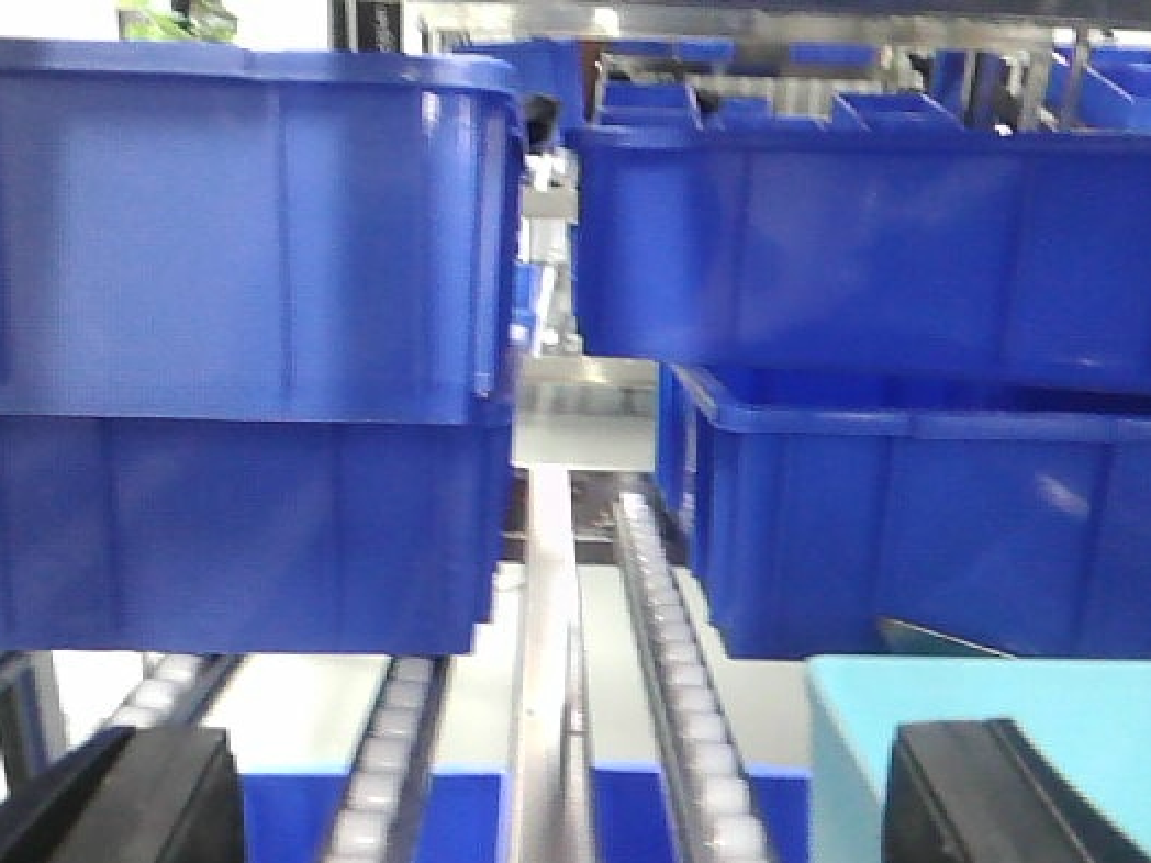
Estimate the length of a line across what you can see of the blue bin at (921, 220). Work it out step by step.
Actual span: about 16.4 cm
Edge pixels: (917, 371), (925, 129)
Span in pixels = sqrt((925 - 917)^2 + (371 - 129)^2) = 242 px
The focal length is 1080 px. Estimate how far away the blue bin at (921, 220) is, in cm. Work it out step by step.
Depth = focal length * actual span / span in pixels = 1080 * 16.4 / 242 = 73.2 cm
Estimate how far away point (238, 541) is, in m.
0.65
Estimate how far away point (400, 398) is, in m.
0.56
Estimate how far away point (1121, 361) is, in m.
0.76
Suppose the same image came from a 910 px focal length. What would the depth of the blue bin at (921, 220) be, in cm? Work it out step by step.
Depth = focal length * actual span / span in pixels = 910 * 16.4 / 242 = 61.7 cm
